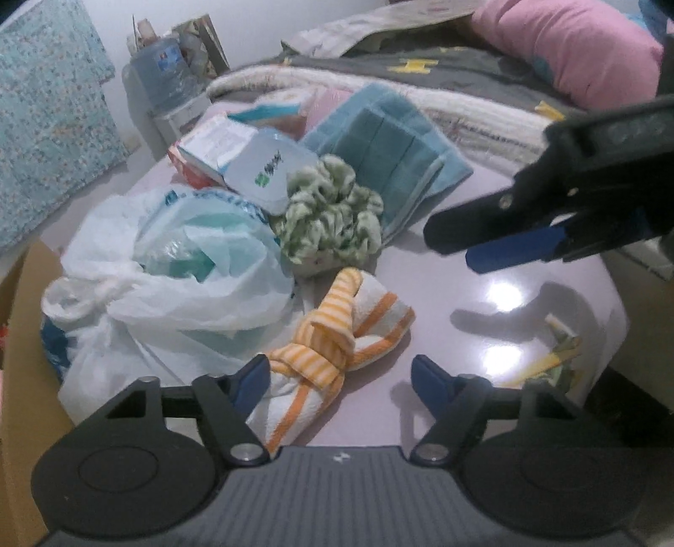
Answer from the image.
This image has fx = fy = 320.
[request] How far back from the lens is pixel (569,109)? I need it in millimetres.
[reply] 270 mm
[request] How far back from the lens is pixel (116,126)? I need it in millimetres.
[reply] 1188 mm
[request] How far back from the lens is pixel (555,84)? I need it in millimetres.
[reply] 296 mm
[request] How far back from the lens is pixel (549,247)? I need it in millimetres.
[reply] 144 mm
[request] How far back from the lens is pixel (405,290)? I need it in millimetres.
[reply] 217 mm
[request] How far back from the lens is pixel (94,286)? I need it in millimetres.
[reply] 152 mm
